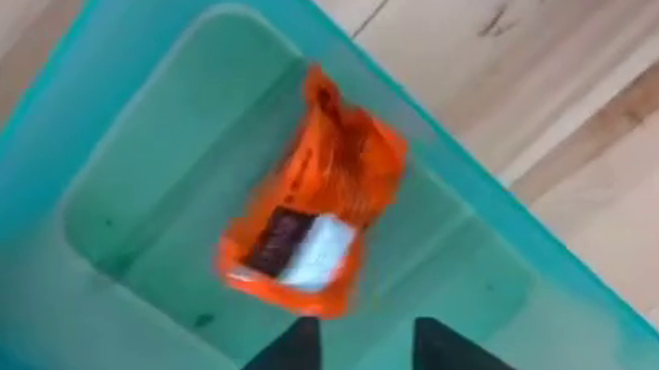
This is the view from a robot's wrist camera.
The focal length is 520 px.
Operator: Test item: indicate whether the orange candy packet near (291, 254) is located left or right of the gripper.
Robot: Left.
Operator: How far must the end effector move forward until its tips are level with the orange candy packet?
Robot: About 0.056 m.
